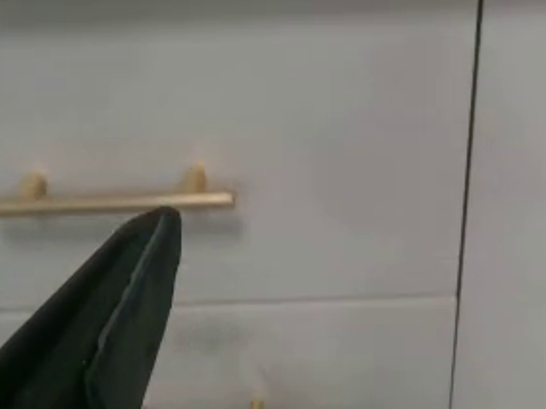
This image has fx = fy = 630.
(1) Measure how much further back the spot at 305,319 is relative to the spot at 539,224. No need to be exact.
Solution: 3in
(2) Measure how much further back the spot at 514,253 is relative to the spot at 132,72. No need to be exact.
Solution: 2in
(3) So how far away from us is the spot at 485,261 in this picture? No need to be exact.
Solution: 14in
